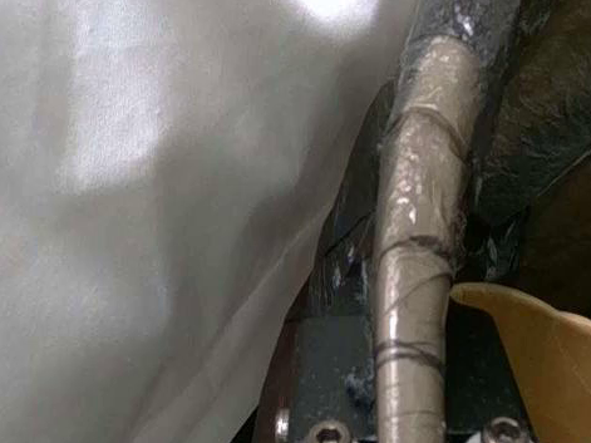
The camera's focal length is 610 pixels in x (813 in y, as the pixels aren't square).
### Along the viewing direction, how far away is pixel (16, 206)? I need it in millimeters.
Somewhere near 217 mm.

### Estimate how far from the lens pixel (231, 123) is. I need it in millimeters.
It's roughly 282 mm from the lens.

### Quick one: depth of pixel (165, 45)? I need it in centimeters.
It's 24.8 cm away.

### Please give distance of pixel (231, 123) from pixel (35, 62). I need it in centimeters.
Around 9.3 cm, point to point.

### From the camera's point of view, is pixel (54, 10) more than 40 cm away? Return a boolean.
false

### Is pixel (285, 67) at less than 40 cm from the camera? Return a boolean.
true

